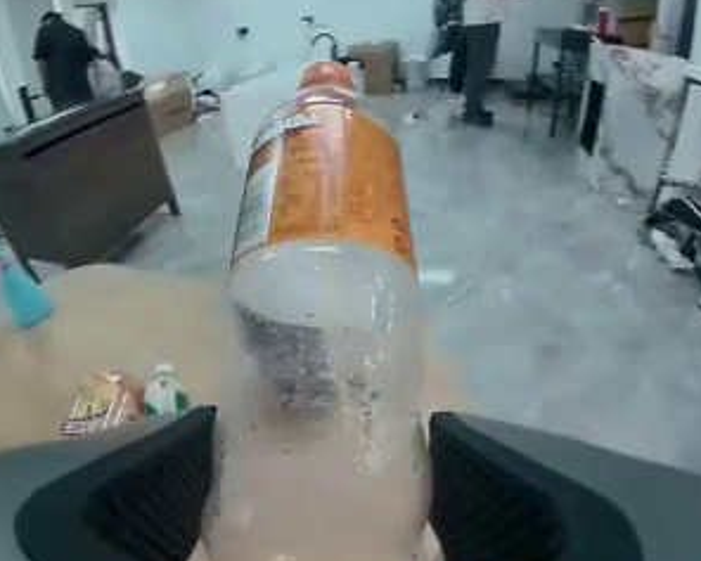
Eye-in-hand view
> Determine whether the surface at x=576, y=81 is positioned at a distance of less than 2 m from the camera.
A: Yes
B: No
B
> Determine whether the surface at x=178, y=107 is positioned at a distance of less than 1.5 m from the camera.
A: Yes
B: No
B
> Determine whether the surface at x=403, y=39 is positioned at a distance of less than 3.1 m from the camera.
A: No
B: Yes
A
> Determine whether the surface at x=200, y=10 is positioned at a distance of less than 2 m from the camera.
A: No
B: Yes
A
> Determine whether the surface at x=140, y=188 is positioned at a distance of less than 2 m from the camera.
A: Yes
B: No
A
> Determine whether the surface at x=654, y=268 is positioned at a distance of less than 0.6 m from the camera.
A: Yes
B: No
B
